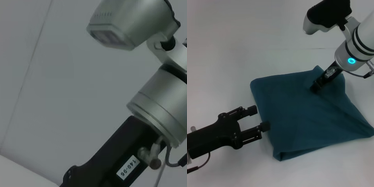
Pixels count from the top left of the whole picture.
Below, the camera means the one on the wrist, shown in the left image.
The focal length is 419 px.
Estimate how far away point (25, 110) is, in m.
1.033
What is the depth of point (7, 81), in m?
1.064
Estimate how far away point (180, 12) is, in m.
0.889
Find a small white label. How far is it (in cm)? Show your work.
Location: (127, 170)
Opposite edges: (119, 177), (136, 158)
Size in the image = sqrt((136 - 119)**2 + (177 - 158)**2) = 25 px
Actual size ~ 2.5 cm
Distance = focal length * actual size / size in the image = 419 * 2.5 / 25 = 41.9 cm
